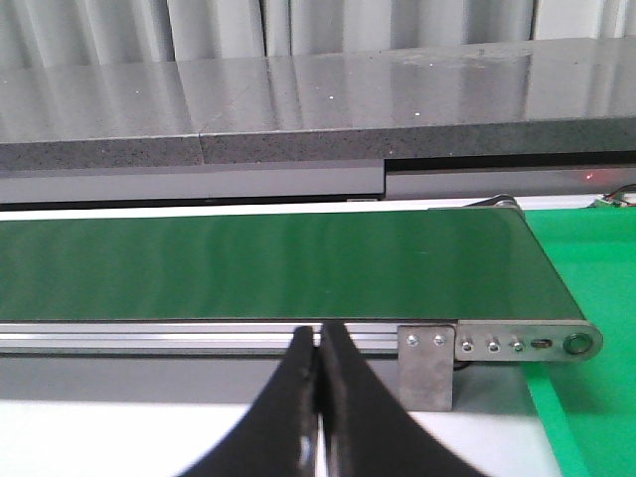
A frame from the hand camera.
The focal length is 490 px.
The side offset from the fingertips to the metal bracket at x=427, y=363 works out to 2.6 in to the right.
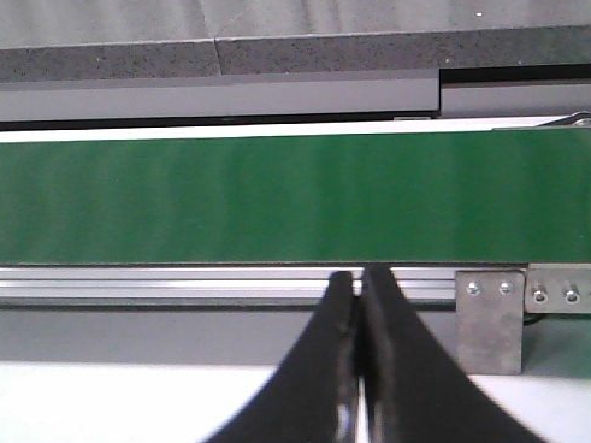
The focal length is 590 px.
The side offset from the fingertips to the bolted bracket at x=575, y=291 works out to 4.0 in to the right.
